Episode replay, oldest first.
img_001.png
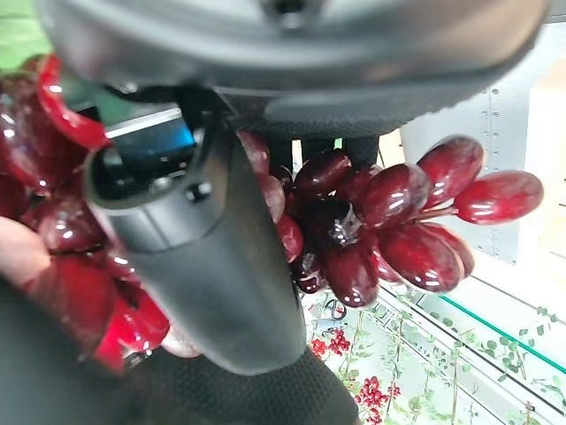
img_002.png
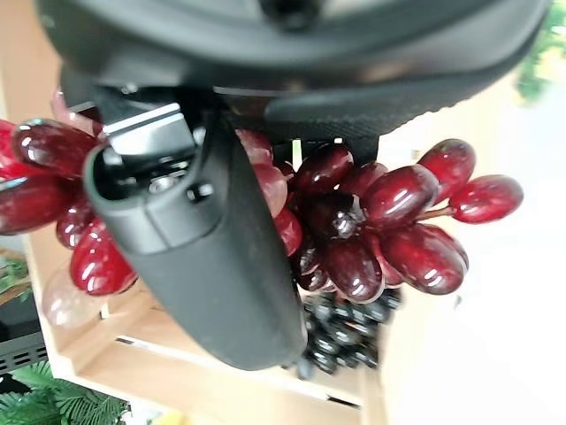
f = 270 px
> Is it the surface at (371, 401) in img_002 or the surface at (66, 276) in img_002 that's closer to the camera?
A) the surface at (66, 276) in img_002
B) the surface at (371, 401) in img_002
A)
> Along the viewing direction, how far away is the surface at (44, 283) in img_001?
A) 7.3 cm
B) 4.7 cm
A)
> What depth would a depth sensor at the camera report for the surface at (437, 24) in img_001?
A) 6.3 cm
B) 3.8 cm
B)
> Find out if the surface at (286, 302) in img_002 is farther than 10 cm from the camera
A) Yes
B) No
B)
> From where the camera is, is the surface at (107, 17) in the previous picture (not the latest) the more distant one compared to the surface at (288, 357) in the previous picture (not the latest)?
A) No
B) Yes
A)
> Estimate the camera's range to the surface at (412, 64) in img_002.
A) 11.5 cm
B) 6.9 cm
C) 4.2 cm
C)
